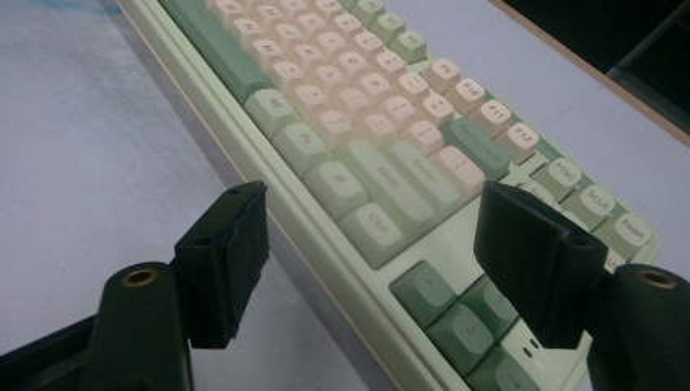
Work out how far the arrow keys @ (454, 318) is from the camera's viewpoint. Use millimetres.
about 119 millimetres
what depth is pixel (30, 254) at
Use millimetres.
about 118 millimetres
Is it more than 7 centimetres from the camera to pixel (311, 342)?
yes
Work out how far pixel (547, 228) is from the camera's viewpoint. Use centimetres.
about 7.4 centimetres
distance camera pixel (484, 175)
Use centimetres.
about 16.7 centimetres
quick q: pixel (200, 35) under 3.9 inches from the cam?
no
